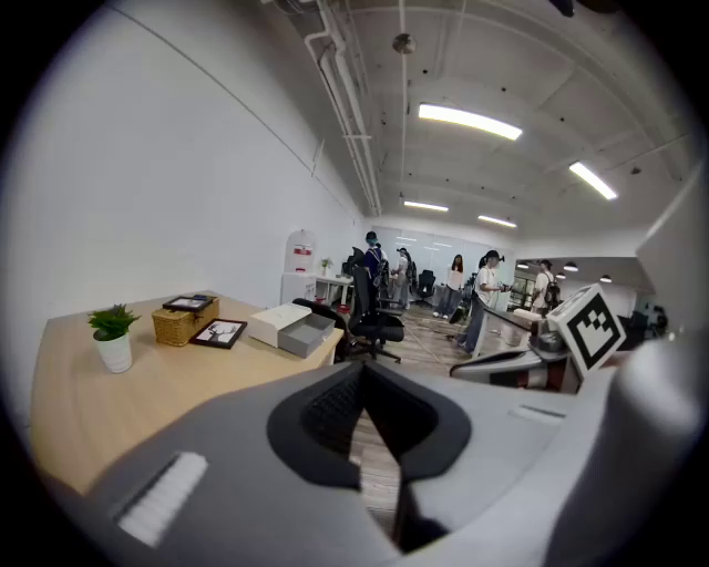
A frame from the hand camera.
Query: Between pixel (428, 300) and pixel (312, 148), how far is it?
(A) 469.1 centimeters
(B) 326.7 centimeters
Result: (A) 469.1 centimeters
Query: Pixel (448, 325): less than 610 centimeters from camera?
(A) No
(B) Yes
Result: (B) Yes
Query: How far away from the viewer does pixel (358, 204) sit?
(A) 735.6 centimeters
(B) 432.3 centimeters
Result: (B) 432.3 centimeters
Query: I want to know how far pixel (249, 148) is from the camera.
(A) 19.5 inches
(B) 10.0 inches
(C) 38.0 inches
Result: (C) 38.0 inches
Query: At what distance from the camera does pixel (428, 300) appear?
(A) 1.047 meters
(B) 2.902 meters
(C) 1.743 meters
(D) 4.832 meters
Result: (D) 4.832 meters
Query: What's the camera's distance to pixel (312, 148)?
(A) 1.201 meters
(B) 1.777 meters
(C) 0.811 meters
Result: (B) 1.777 meters
